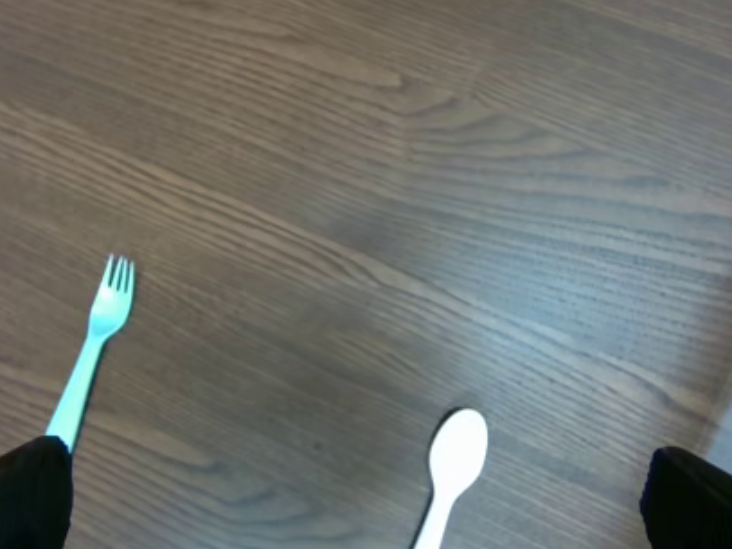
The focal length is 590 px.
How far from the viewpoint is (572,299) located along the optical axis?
373 mm

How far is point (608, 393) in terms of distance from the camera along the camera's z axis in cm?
36.7

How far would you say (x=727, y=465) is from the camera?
14.08 inches

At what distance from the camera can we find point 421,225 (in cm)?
38.5

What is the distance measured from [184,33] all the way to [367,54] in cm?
13.2

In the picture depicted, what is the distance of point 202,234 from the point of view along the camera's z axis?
1.298 feet

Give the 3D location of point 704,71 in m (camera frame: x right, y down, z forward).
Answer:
(0.222, -0.134, 0.379)

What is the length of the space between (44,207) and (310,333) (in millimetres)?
209

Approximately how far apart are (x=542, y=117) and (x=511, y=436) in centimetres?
20.7

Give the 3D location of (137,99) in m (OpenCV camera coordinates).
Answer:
(-0.161, -0.123, 0.407)

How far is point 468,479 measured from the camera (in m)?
0.363

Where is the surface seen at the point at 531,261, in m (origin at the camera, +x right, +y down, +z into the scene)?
(0.107, -0.008, 0.377)

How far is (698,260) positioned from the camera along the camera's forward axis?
0.369 m

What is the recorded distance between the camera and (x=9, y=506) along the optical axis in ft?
0.260

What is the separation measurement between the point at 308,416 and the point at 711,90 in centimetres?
33.8

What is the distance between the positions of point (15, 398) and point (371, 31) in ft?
1.149

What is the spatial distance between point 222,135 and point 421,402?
22.4cm

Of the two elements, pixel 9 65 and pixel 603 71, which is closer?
pixel 603 71

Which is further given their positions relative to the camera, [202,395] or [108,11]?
[108,11]

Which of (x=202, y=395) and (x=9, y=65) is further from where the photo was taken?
(x=9, y=65)

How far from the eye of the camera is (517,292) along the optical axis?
0.376 m
